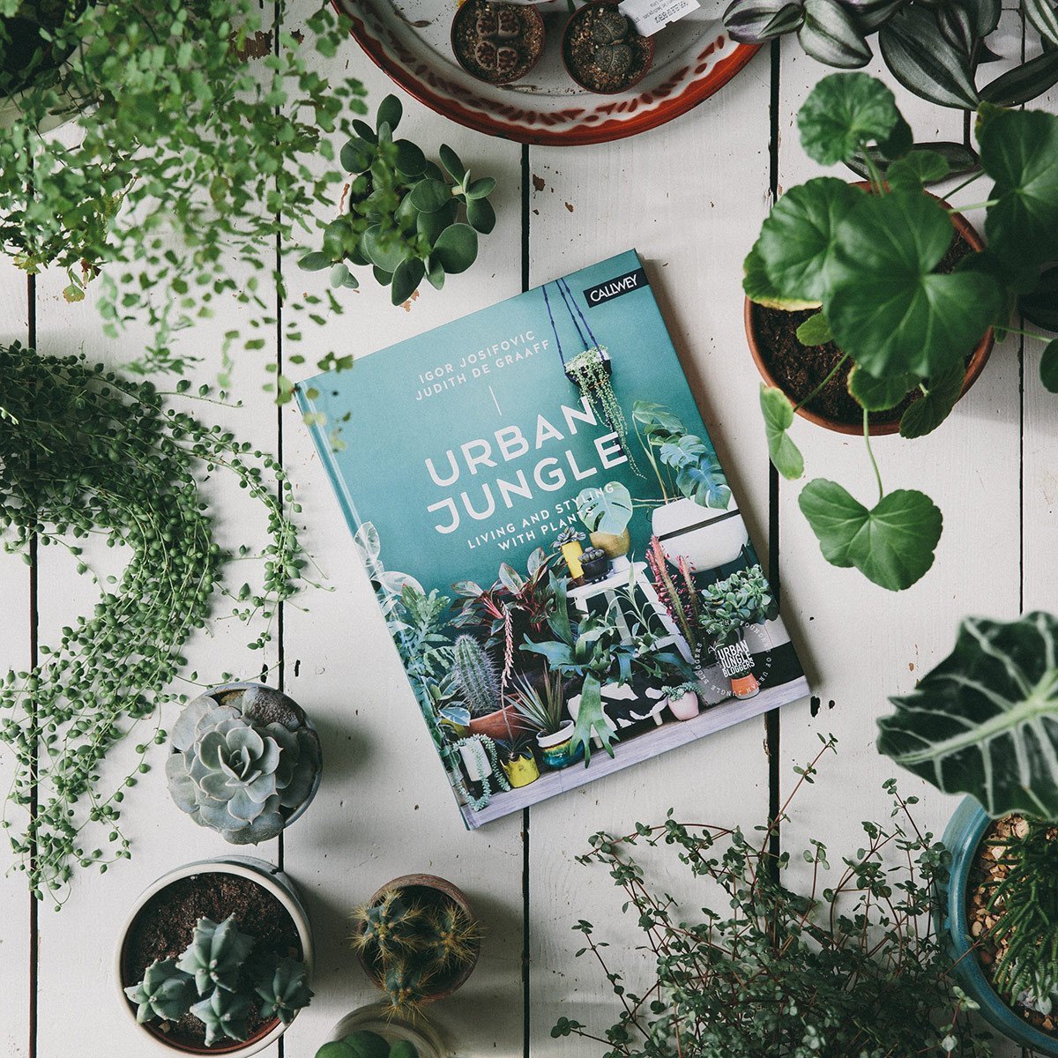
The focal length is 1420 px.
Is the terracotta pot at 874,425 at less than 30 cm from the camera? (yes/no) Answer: no
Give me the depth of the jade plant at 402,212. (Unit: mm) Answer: 745 mm
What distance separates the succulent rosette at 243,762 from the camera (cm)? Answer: 72.0 cm
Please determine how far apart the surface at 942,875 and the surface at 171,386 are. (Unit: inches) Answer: 19.2 in
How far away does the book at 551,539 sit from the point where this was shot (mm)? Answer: 783 mm
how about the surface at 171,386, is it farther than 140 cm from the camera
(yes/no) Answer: no
